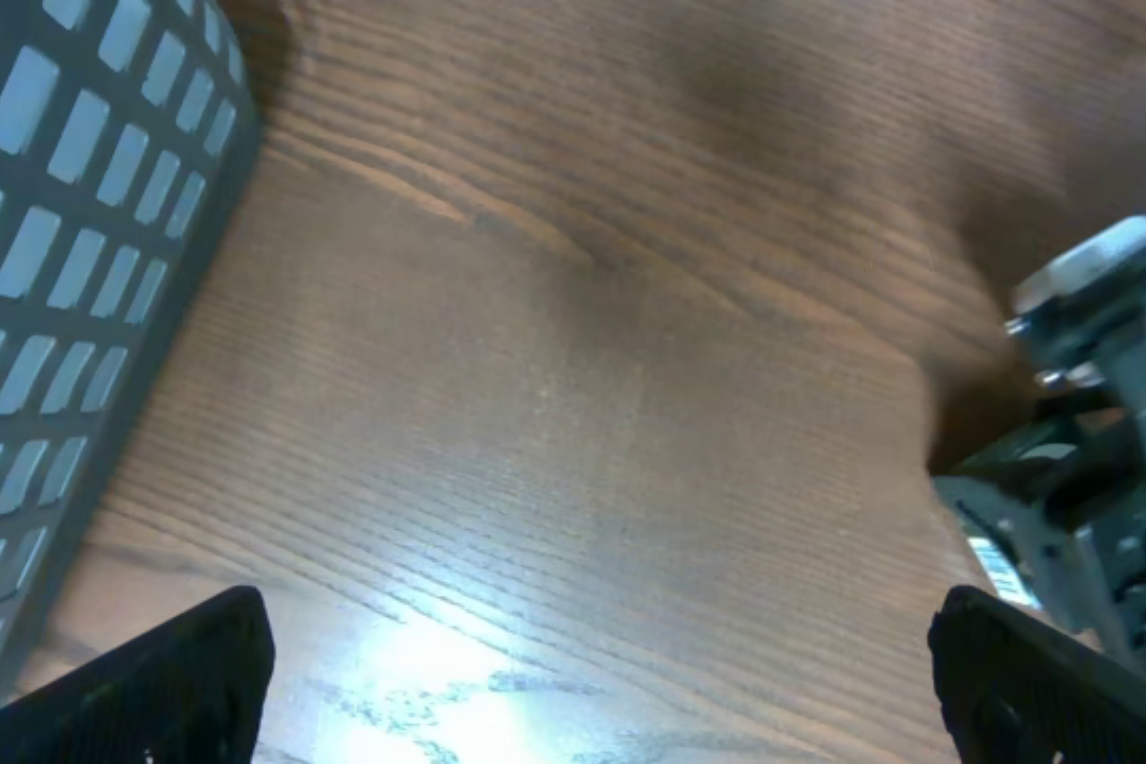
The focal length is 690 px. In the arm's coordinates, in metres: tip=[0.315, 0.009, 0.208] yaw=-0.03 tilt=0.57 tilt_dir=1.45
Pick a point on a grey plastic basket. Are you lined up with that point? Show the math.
Grey plastic basket: at (88, 134)
Going straight down, the gripper lands at: (561, 509)
Offset right in the picture: about -0.143 m
Offset up in the picture: about 0.116 m
Picture right, in the arm's axes = (cos(yaw), sin(yaw)) = (cos(-0.03), sin(-0.03)) = (1.000, -0.030)
Picture up, in the arm's axes = (-sin(yaw), cos(yaw)) = (0.030, 1.000)
Move = offset right * picture right + offset up * picture up = -0.143 * (1.000, -0.030) + 0.116 * (0.030, 1.000) = (-0.140, 0.120) m
Target = tip + move = (0.315, 0.009) + (-0.140, 0.120) = (0.175, 0.129) m
Distance to move = sqrt((-0.140)^2 + 0.120^2) = 0.184 m
Lined up (within 0.02 m)? 0.184 >= 0.02, so no
